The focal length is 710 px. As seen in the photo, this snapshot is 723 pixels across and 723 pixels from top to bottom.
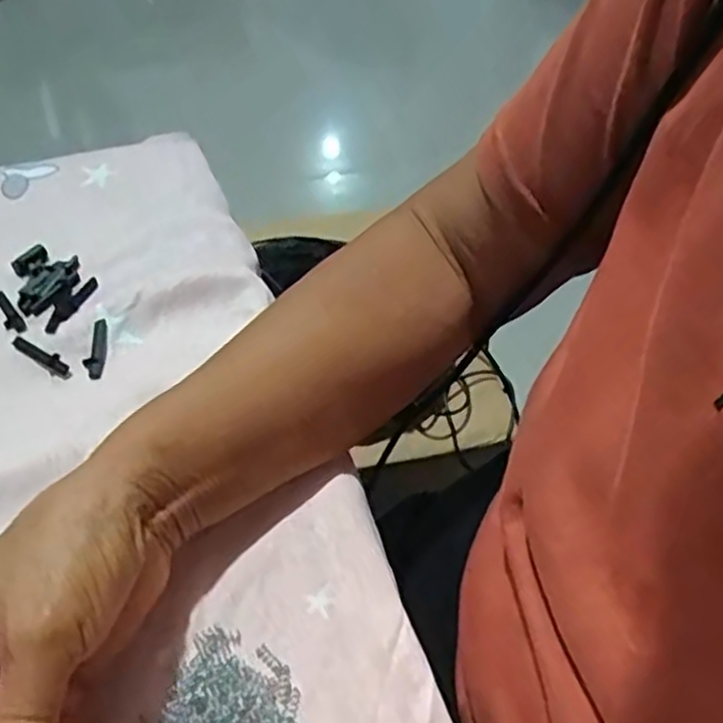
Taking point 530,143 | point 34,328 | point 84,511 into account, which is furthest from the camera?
point 34,328

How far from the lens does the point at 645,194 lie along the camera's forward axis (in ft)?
0.88

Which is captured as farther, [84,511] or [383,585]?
[383,585]

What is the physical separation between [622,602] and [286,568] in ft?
0.48

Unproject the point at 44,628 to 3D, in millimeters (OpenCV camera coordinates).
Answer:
(-102, 86, 224)

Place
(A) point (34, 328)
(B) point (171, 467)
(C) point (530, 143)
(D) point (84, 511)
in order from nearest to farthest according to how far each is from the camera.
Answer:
(D) point (84, 511)
(B) point (171, 467)
(C) point (530, 143)
(A) point (34, 328)

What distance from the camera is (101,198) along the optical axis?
464 millimetres

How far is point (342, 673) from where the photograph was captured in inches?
11.56

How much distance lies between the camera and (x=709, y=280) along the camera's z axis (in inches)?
8.97

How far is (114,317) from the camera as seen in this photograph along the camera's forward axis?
15.59 inches

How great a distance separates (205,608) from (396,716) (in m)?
0.09

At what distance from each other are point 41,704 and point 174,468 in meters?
0.10

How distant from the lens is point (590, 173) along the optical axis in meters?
0.30

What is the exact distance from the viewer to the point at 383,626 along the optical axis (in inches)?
12.11

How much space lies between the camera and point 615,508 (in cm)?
25.6

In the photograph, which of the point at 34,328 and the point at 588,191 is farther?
the point at 34,328

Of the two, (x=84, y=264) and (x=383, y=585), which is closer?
(x=383, y=585)

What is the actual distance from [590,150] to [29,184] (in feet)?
1.18

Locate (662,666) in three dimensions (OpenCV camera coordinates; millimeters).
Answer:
(99, 100, 231)

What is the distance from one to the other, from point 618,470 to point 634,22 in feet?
0.55

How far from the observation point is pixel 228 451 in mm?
302

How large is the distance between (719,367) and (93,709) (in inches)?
10.34

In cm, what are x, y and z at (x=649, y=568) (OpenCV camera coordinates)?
(9.9, 7.1, 24.2)
